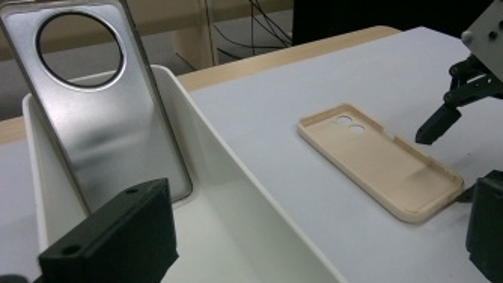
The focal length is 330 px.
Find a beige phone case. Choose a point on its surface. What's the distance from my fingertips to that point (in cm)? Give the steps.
Where the fingertips would meet: pixel (322, 190), depth ≈ 11.4 cm
Beige phone case: pixel (411, 184), depth ≈ 31.0 cm
Ahead = object depth − fingertip depth = 31.0 − 11.4 = 19.6 cm
Right of the fingertips ≈ 10.2 cm
Down from the fingertips ≈ 0.7 cm
Total distance = √(ahead² + right² + down²) = √(19.6² + 10.2² + 0.7²) = 22.1 cm
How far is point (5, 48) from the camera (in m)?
1.267
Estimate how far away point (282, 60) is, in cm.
55.1
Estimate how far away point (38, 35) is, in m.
0.220
